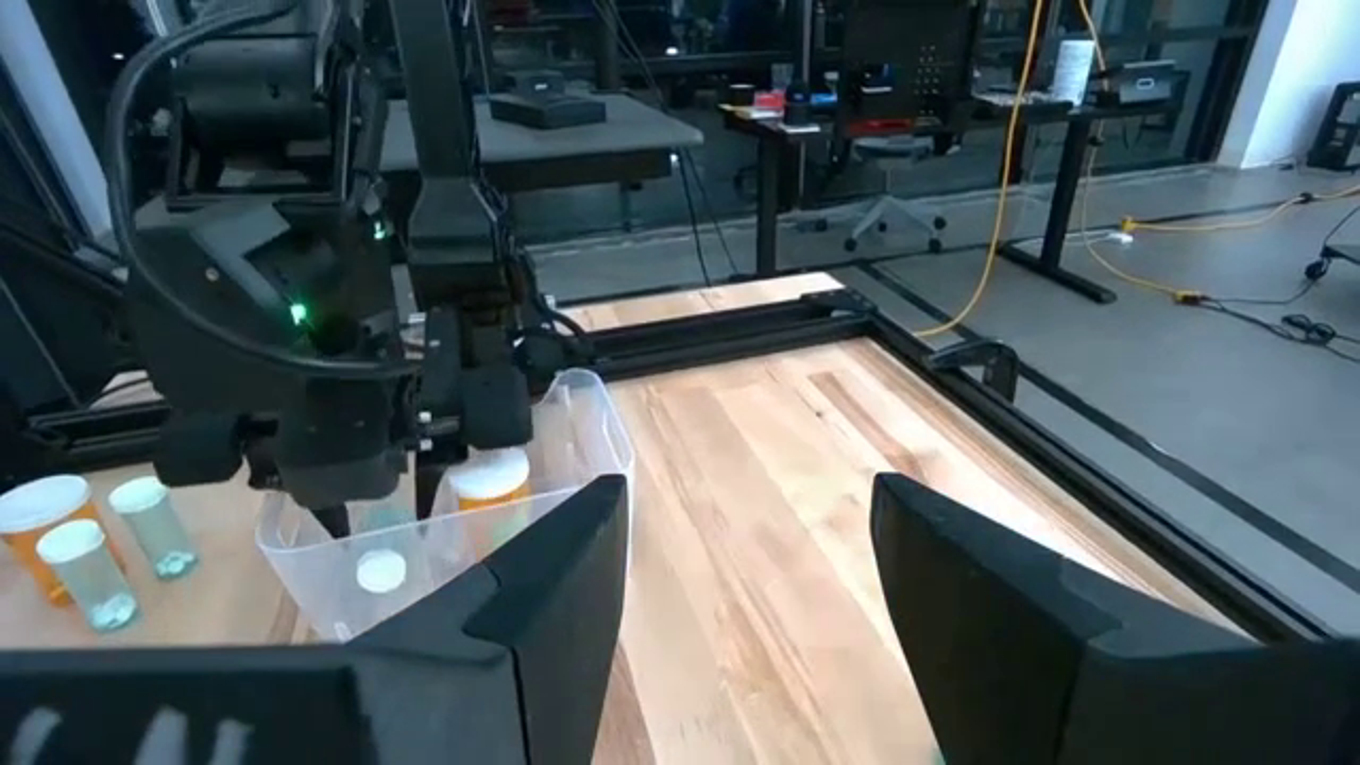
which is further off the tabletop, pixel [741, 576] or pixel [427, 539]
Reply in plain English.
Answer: Pixel [427, 539] is higher.
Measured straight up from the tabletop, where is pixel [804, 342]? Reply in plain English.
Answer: Its height is 0 mm.
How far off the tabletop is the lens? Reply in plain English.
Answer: It's 305 mm up.
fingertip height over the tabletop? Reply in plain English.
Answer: I'd estimate 234 mm.
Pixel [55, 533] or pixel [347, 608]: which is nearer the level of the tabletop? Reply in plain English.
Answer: Pixel [347, 608] is lower.
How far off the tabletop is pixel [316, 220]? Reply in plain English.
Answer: Its height is 231 mm.
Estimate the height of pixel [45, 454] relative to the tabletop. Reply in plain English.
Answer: Its height is 15 mm.
